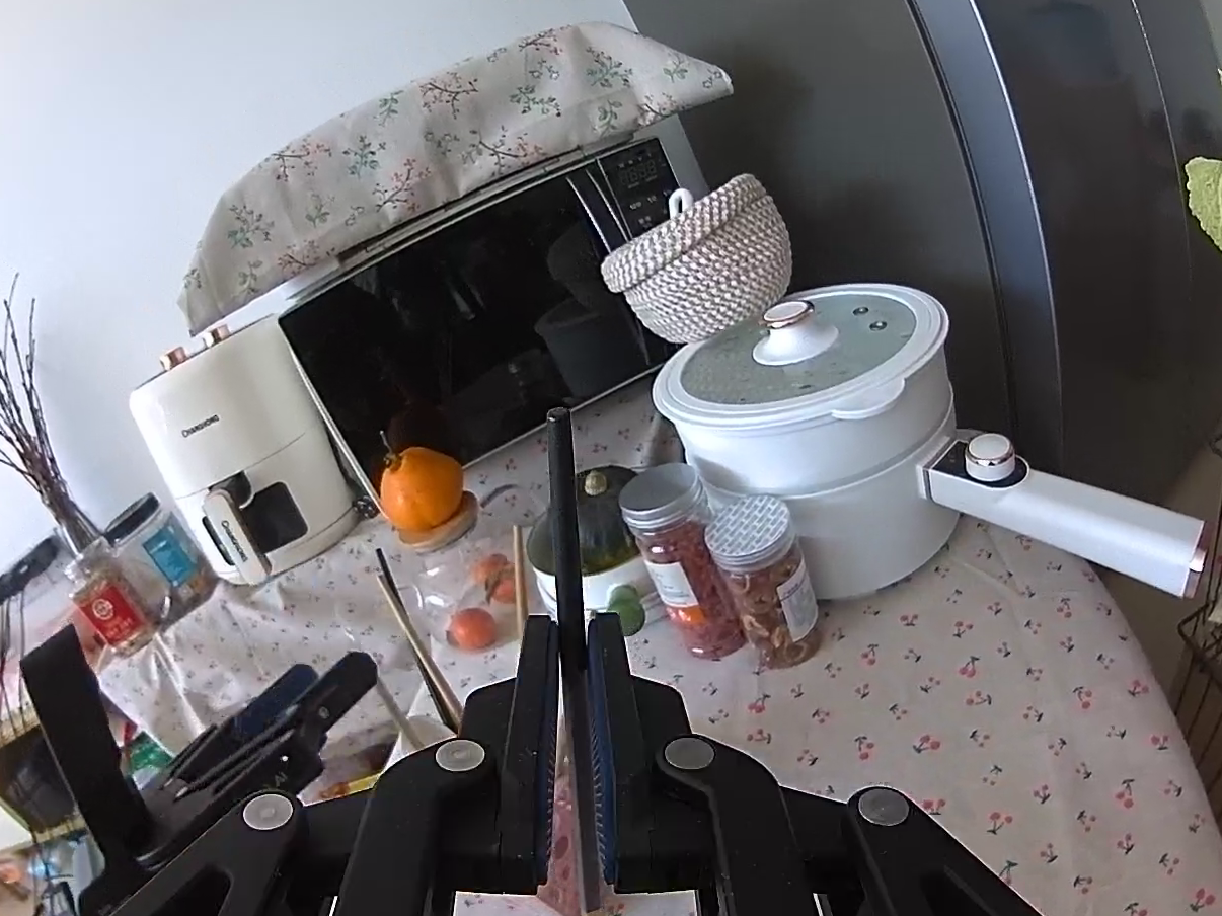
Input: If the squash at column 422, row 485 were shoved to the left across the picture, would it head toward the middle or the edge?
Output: The edge
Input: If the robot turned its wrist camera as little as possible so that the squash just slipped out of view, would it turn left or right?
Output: Right
